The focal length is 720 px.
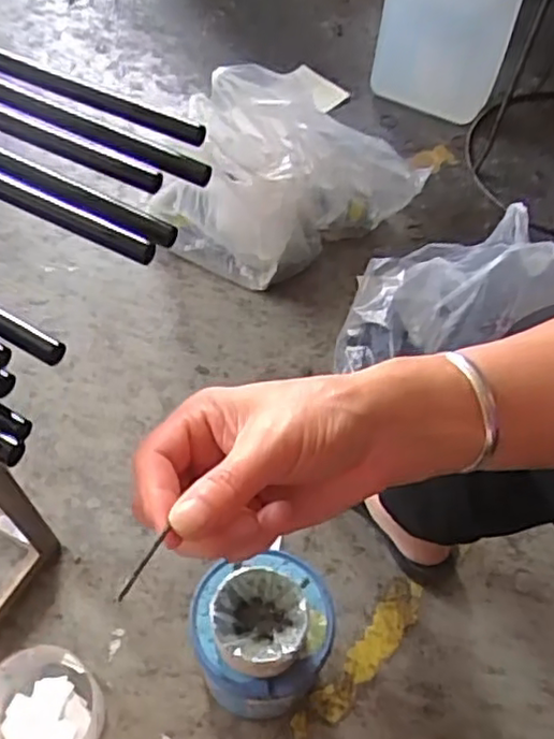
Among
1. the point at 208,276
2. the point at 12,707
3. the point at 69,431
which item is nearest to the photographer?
the point at 12,707

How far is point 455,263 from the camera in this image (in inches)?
36.26

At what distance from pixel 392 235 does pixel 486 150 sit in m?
0.228

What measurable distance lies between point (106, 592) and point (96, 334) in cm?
35.3

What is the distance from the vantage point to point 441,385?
1.096 feet

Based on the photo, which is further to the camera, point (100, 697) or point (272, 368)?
point (272, 368)

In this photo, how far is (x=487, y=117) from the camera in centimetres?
125.1

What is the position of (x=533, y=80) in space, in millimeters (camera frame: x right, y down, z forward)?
(438, -495, 1280)

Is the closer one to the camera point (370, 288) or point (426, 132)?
point (370, 288)

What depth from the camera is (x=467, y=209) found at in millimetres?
1155

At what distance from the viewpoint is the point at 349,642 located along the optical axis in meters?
0.763

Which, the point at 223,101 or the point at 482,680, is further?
the point at 223,101

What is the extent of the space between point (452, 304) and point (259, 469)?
2.194 feet

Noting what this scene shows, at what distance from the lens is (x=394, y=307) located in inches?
35.22

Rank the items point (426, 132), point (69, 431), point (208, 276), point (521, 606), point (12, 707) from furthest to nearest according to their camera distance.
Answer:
point (426, 132)
point (208, 276)
point (69, 431)
point (521, 606)
point (12, 707)

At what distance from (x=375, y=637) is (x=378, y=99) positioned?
3.014 feet

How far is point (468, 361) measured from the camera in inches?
13.55

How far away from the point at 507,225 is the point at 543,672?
0.509m

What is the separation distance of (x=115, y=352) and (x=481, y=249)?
483mm

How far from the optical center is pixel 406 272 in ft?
3.075

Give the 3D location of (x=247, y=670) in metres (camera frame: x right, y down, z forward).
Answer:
(-0.024, 0.249, 0.579)

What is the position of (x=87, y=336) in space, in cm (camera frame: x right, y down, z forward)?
(-25.9, -4.4, 97.1)

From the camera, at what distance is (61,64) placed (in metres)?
1.278
